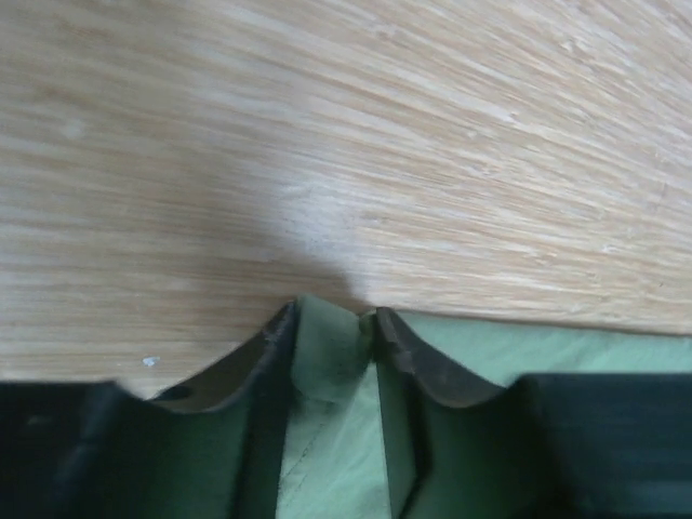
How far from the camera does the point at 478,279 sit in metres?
0.191

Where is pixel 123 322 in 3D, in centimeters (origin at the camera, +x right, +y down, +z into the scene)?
(-6.8, 1.8, 12.8)

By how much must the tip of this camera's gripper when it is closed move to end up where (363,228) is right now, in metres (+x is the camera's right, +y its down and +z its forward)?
(0.010, -0.030, 0.007)

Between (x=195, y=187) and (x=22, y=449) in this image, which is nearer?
(x=22, y=449)

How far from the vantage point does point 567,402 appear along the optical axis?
0.109 feet

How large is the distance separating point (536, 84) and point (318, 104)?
0.098m

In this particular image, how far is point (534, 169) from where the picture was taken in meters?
0.187

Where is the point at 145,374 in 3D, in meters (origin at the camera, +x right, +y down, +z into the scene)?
(-0.065, 0.036, 0.135)

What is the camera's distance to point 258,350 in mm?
100

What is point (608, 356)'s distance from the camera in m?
0.247

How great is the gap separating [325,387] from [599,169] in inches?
6.66

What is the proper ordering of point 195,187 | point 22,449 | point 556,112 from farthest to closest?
point 556,112
point 195,187
point 22,449

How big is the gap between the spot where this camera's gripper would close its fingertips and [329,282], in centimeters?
1.3

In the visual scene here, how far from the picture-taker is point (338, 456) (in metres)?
0.173

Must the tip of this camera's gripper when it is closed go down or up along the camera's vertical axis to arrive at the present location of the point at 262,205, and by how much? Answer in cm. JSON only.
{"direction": "up", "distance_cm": 3.6}

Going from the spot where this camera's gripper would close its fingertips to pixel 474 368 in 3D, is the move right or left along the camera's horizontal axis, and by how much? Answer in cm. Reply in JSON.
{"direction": "right", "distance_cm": 6.3}

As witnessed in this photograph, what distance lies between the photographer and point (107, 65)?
0.107m

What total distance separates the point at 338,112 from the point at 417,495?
0.112 metres

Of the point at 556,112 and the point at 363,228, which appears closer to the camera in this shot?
the point at 363,228

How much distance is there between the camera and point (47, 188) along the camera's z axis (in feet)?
0.358

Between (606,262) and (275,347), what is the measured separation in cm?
20.6

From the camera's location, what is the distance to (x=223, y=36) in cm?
11.7

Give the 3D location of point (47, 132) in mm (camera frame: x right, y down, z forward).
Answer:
(-76, -33, 106)

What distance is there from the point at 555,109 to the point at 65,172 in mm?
184

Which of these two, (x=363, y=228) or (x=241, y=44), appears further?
(x=363, y=228)

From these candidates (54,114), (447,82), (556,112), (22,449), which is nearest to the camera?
(22,449)

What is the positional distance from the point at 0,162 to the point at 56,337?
49mm
